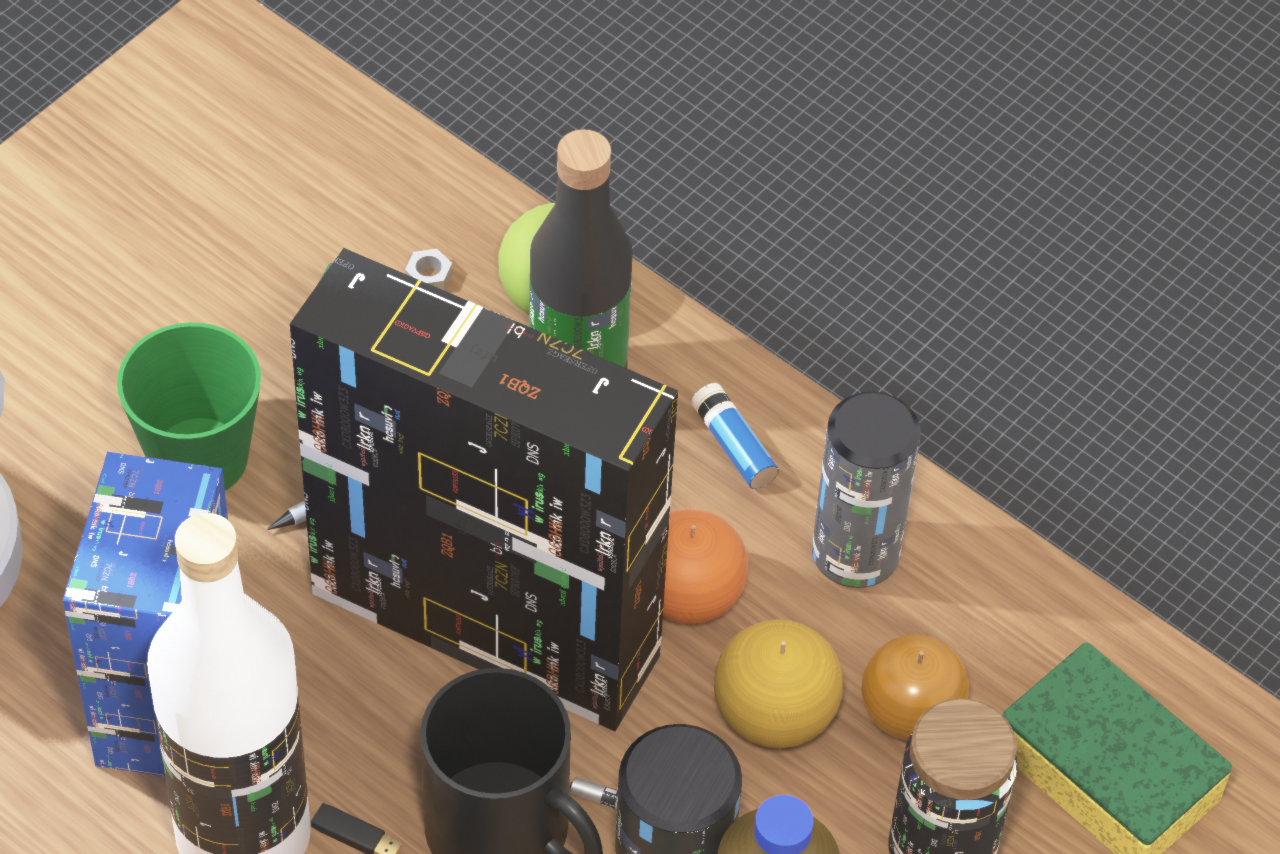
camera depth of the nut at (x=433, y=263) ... 2.20 metres
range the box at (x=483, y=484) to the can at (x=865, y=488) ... 0.24 metres
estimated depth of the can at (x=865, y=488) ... 1.99 metres
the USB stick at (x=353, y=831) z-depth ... 1.97 metres
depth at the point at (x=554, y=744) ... 1.95 metres
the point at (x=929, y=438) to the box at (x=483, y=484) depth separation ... 1.10 metres
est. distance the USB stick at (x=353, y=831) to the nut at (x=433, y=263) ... 0.41 metres
